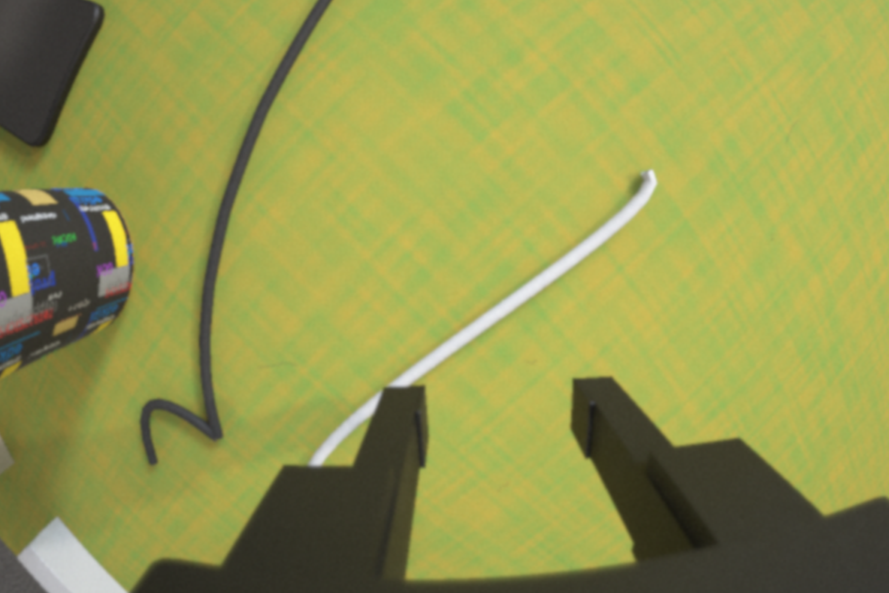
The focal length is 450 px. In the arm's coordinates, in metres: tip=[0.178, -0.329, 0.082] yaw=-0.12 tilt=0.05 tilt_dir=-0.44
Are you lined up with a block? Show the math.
Block: pixel (72, 577)
Where the gripper would land: (481, 351)
Error right in the picture ≈ -0.259 m
Error up in the picture ≈ -0.126 m
Picture right, in the arm's axes = (cos(yaw), sin(yaw)) = (cos(-0.12), sin(-0.12)) = (0.993, -0.120)
Picture up, in the arm's axes = (-sin(yaw), cos(yaw)) = (0.120, 0.993)
Move = error right * picture right + error up * picture up = -0.259 * (0.993, -0.120) + (-0.126) * (0.120, 0.993) = (-0.272, -0.094) m
Target = tip + move = (0.178, -0.329) + (-0.272, -0.094) = (-0.094, -0.423) m
Distance to move = sqrt((-0.272)^2 + (-0.094)^2) = 0.288 m
Lined up (within 0.02 m)? 0.288 >= 0.02, so no
